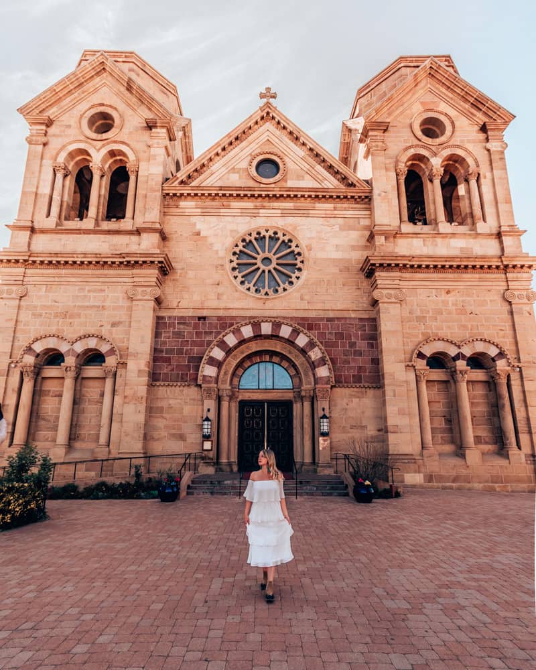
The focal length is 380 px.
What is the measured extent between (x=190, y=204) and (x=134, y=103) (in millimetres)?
6334

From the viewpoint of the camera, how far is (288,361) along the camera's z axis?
58.5 ft

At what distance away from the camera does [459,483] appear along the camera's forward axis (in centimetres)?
1532

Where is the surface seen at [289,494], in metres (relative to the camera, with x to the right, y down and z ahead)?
(0.77, 5.64, 13.54)

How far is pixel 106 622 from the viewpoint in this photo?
16.2ft

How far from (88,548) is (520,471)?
622 inches

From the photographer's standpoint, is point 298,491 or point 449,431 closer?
point 298,491

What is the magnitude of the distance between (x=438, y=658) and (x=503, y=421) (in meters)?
14.3

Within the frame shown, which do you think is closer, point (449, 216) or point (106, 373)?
point (106, 373)

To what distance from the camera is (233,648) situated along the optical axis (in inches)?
172

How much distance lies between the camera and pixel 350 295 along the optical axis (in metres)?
17.9

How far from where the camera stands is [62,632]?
4711mm

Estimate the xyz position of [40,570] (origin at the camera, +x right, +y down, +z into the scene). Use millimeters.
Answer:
(-3990, 4132, 6730)

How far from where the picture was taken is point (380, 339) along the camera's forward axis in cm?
1680

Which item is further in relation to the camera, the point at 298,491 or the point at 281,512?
the point at 298,491

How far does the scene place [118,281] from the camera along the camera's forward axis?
57.0 feet

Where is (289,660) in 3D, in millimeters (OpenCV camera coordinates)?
(236, 3524, 4156)

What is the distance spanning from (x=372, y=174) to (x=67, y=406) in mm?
17627

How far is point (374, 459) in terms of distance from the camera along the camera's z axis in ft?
51.7

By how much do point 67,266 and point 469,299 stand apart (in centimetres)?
1827

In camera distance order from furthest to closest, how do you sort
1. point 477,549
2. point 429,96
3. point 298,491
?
point 429,96
point 298,491
point 477,549

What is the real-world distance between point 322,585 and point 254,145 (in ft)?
65.6

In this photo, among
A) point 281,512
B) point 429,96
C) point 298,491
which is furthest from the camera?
point 429,96
